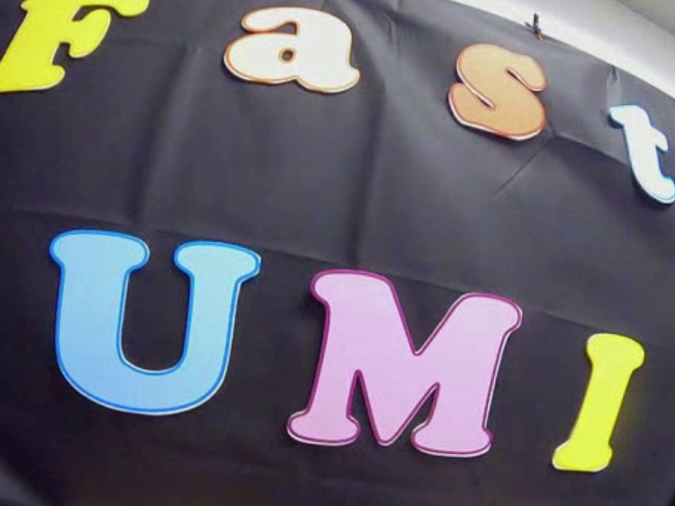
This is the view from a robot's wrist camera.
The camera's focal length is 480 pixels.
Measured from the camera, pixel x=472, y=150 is 92.5 centimeters away.
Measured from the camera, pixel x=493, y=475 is 73.2 centimeters away.
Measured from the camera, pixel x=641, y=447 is 78.8 centimeters away.
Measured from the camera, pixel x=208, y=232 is 75.2 centimeters away.
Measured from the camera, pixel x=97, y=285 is 68.9 centimeters away.
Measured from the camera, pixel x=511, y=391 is 76.9 centimeters away.
